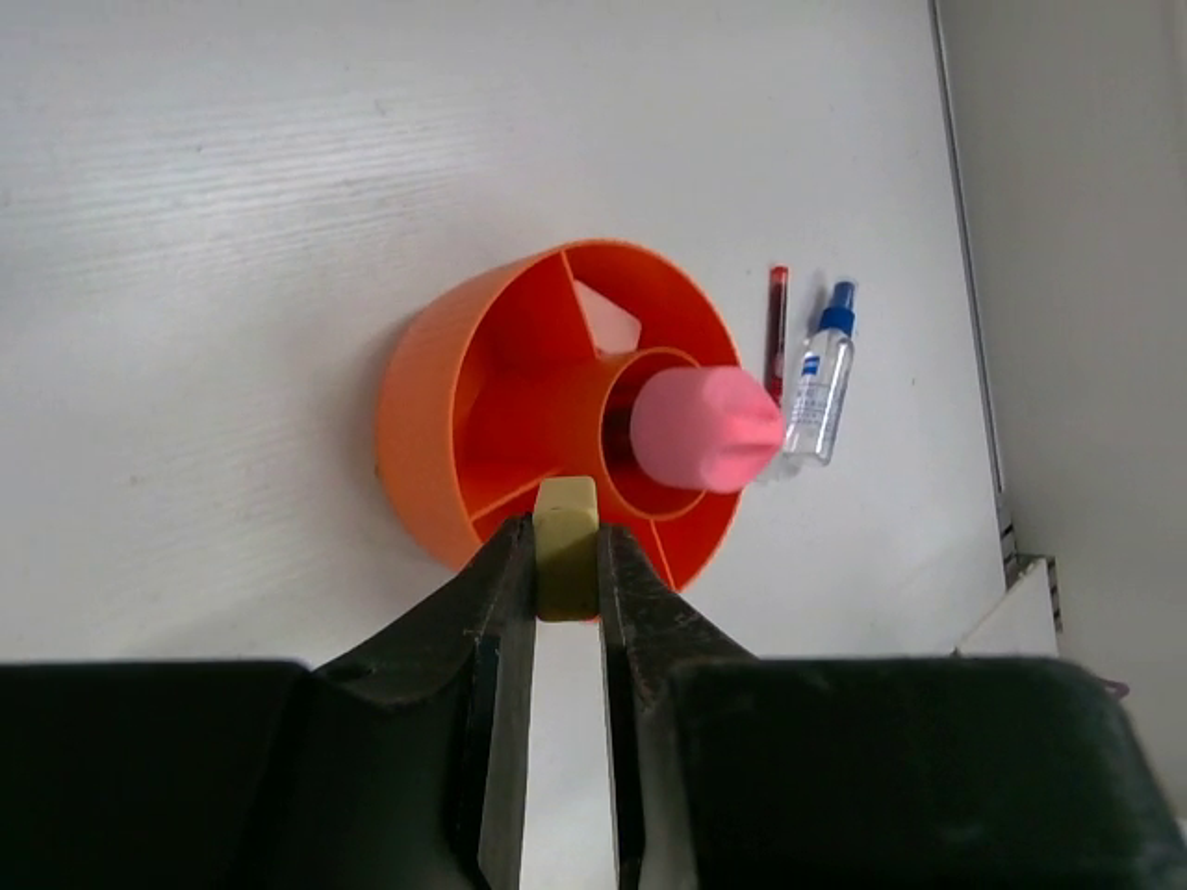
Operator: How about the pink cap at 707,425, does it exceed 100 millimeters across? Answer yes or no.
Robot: No.
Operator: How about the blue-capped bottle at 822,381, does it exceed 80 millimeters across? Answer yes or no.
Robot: No.
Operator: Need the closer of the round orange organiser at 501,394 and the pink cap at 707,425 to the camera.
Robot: pink cap
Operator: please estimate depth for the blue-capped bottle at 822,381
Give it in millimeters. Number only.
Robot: 477
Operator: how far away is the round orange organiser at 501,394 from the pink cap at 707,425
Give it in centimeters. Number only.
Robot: 10.7
